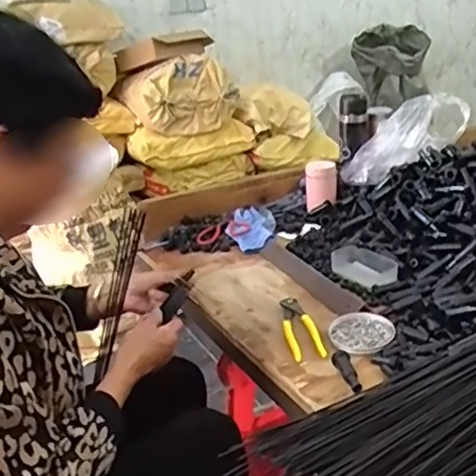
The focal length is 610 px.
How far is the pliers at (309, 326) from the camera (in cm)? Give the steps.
Opposite edges: (295, 298), (320, 356)
True span across the view ≈ 9.4 cm
Apparent span = √((320 - 295)² + (356 - 298)²) = 63 px
Distance from the camera = focal length · true span / apparent span = 610 · 9.4 / 63 = 91.0 cm
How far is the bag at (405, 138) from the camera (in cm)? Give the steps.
Opposite edges: (339, 174), (469, 107)
True span across the view ≈ 30.9 cm
Apparent span = √((469 - 339)² + (174 - 107)²) = 146 px
Distance from the camera = focal length · true span / apparent span = 610 · 30.9 / 146 = 129.1 cm
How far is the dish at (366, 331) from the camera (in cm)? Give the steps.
Opposite edges: (327, 333), (395, 333)
True span across the view ≈ 9.6 cm
Apparent span = 395 - 327 = 68 px
Distance from the camera = focal length · true span / apparent span = 610 · 9.6 / 68 = 86.1 cm
